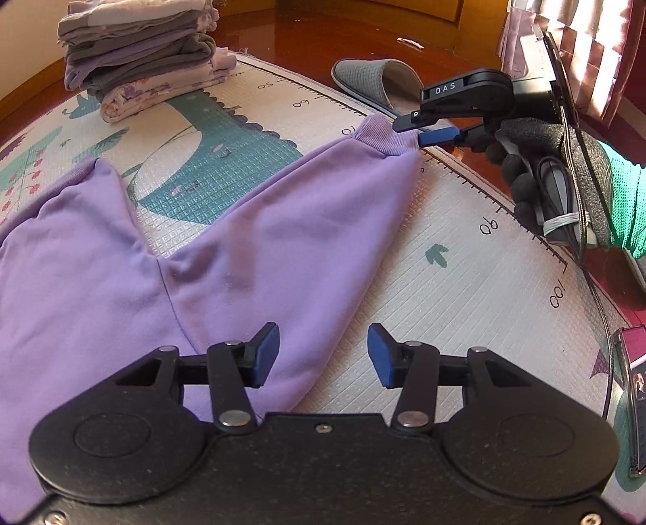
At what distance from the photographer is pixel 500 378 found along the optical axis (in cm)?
7.3

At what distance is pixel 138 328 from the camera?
0.601 feet

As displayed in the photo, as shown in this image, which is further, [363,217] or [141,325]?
[363,217]

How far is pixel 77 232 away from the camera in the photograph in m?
0.233

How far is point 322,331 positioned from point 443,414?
0.331ft

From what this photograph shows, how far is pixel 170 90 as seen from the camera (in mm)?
412

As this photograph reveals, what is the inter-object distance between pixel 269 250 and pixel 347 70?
378 mm

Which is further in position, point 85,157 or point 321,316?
point 85,157

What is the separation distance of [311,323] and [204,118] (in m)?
0.340

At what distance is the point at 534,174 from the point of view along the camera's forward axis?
0.186 metres

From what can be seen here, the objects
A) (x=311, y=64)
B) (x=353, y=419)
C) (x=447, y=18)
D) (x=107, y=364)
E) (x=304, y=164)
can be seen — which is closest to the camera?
(x=353, y=419)

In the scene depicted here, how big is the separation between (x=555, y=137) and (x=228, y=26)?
3.972 ft

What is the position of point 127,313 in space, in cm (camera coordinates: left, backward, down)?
(14.9, -18.9, 4.0)

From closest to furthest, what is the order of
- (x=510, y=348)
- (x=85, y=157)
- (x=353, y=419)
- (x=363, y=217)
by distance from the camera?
1. (x=353, y=419)
2. (x=510, y=348)
3. (x=363, y=217)
4. (x=85, y=157)

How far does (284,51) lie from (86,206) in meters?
0.591

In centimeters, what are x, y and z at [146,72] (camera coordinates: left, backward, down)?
(29.6, -36.2, -31.1)

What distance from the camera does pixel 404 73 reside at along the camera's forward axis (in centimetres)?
40.3

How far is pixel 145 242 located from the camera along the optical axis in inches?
8.75

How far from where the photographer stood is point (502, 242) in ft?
0.854

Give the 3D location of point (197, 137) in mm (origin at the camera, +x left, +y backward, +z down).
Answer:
(163, -341, -157)

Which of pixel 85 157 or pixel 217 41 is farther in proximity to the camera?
pixel 217 41

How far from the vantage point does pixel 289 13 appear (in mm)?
1031

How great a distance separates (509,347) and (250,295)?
0.203m
